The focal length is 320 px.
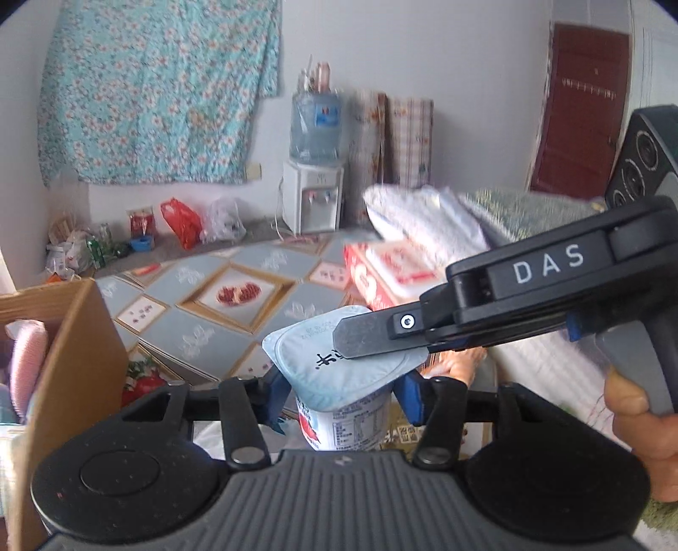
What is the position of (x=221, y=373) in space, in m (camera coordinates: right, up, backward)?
(-0.128, -0.093, -0.309)

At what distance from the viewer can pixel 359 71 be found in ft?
4.633

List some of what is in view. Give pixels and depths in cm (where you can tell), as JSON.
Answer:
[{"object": "fruit-patterned tablecloth", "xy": [271, 321], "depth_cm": 38.4}, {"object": "yogurt cup", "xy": [348, 394]}]

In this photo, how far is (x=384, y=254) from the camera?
0.428 meters

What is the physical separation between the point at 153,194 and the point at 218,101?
57.0cm

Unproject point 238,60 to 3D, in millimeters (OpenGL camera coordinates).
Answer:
(-502, 1083, -1198)

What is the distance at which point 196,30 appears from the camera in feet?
3.361

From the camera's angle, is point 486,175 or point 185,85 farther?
point 486,175

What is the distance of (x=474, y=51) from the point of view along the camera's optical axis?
1.501 meters

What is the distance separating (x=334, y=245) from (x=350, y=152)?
1199 mm

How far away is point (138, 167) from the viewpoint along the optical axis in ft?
4.115

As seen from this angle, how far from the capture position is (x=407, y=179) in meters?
1.713

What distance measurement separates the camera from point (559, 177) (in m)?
1.974

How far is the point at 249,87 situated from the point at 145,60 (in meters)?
0.565

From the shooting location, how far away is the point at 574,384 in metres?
0.262

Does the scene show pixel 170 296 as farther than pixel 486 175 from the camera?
No

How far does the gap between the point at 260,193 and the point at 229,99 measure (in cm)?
53.6

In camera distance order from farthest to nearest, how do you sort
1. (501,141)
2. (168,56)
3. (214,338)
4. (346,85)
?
(501,141) > (346,85) > (168,56) > (214,338)
